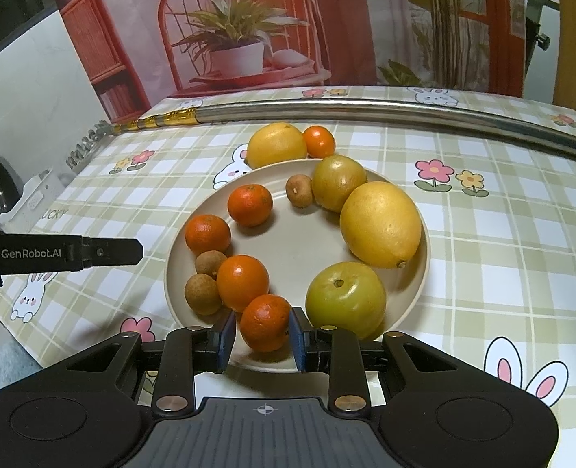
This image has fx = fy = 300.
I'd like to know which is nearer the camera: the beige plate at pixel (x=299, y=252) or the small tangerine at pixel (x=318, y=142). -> The beige plate.
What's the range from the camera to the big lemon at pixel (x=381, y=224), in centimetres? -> 19.5cm.
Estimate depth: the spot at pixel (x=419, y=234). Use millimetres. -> 200mm.
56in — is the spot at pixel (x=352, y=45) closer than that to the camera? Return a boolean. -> True
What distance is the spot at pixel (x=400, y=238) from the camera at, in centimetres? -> 19.2cm.
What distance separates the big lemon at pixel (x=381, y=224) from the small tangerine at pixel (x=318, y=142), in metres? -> 0.165m.
